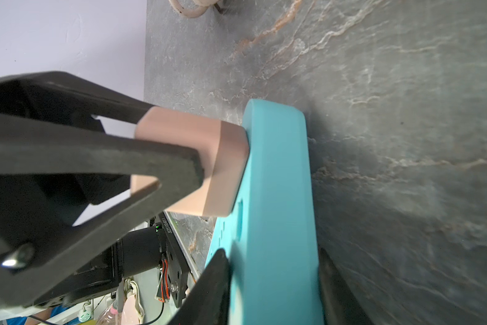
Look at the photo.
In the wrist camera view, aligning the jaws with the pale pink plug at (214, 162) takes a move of 0.023 metres left and 0.042 metres up.
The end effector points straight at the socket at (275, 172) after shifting 0.002 metres right and 0.037 metres up.
